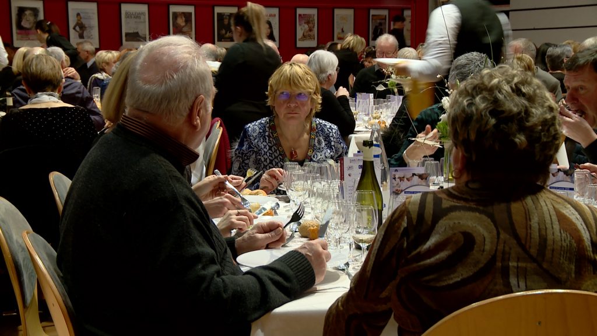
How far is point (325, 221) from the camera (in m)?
2.408
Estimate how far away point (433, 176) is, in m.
3.139
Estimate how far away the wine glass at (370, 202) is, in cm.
227.3
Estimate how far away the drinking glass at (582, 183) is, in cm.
265.8
